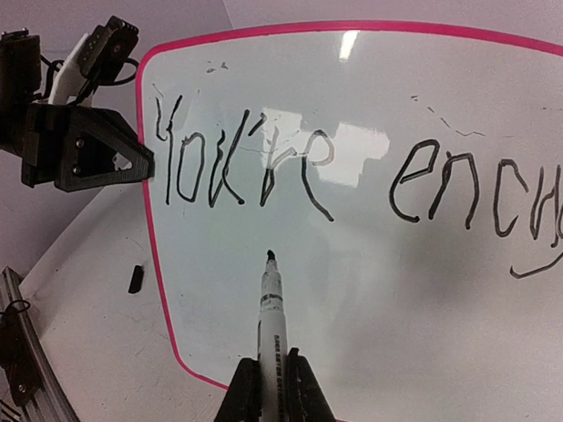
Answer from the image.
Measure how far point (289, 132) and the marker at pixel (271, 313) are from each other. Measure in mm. Straight line: 106 mm.
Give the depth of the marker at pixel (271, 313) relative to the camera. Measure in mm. Looks like 104 mm.
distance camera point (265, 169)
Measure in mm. That's 186 mm.
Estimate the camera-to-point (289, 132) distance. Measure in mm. It's 174 mm away.
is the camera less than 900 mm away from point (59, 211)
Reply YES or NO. YES
